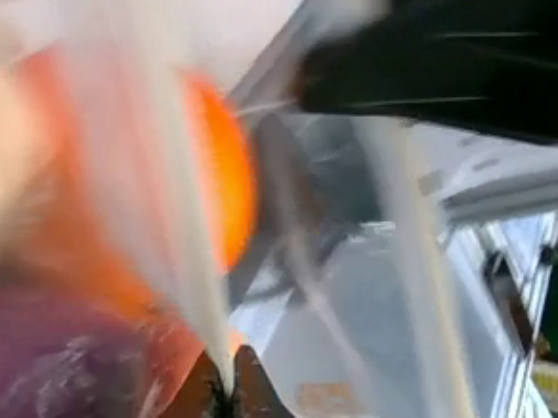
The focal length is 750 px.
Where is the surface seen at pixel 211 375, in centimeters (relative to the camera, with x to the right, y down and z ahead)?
(-1.2, 2.8, 12.4)

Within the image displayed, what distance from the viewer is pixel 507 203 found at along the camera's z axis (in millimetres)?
885

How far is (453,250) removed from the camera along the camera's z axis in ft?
3.013

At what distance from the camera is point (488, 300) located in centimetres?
96.9

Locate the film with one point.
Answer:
(134, 189)

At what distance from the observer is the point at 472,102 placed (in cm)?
19.0

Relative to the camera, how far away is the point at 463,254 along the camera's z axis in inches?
36.92

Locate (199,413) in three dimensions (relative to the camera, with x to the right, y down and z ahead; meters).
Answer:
(-0.011, 0.029, 0.104)

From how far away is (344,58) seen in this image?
0.184m

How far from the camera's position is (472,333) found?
36.10 inches

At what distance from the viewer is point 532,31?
0.584 feet
